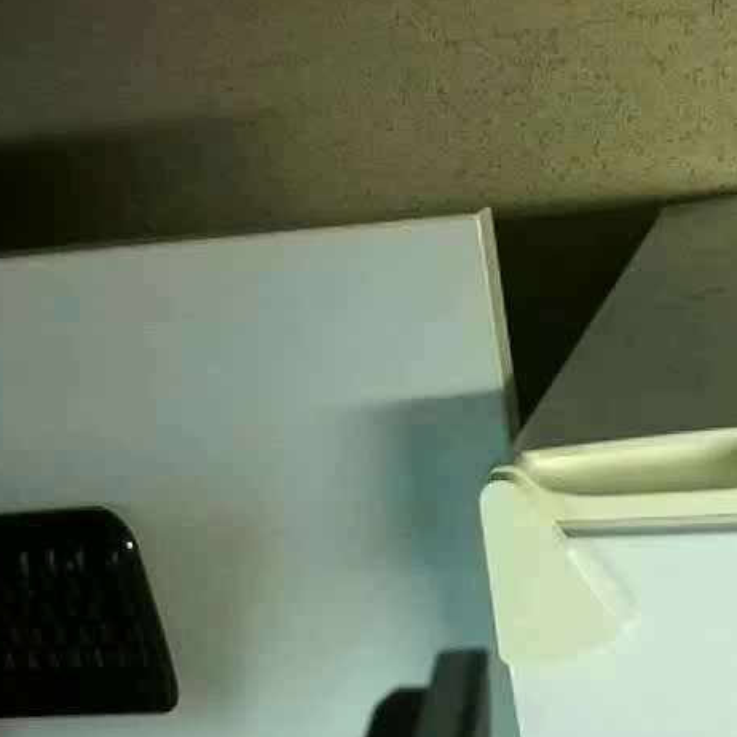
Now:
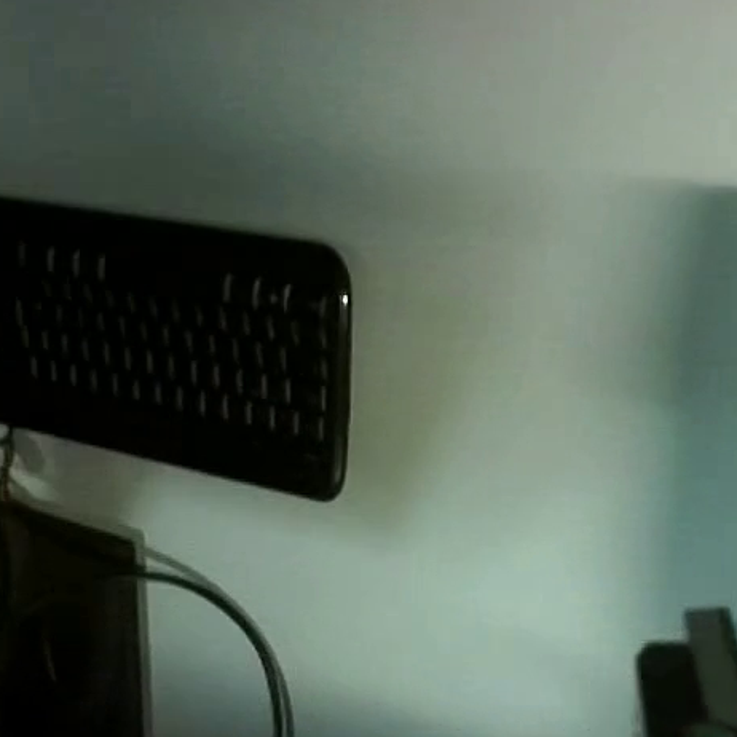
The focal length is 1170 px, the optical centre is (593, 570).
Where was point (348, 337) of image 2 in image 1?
[144, 578]
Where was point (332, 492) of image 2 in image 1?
[170, 703]
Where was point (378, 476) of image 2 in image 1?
[205, 680]
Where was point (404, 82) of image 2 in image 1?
[126, 374]
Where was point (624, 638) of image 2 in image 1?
out of view
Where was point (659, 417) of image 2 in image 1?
[417, 576]
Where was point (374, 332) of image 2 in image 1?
[163, 569]
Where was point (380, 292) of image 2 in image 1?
[158, 536]
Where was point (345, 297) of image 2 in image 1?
[131, 546]
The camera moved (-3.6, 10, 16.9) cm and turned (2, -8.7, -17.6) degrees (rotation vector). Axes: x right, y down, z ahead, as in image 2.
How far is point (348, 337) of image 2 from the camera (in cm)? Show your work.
In image 1: (144, 578)
Lens distortion: small
Corrected for the turn = (144, 578) rotated by (-2, 8.7, 17.6) degrees = (347, 513)
Disparity in y = 513 - 337 = 176 px
Pixels from centre = 513 - 570 = -57 px
Depth = (focal length * move down - pixels from centre * move ahead) / disparity = (1170 * 10 - (-57) * 16.9) / 176 = (11700 - (-963.3)) / 176 = 12663.3 / 176 = 72.0 cm
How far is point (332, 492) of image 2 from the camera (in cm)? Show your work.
In image 1: (170, 703)
Lens distortion: small
Corrected for the turn = (170, 703) rotated by (-2, 8.7, 17.6) degrees = (333, 635)
Disparity in y = 635 - 492 = 143 px
Pixels from centre = 635 - 570 = 65 px
Depth = (focal length * move down - pixels from centre * move ahead) / disparity = (1170 * 10 - 65 * 16.9) / 143 = (11700 - 1098.5) / 143 = 10601.5 / 143 = 74.1 cm
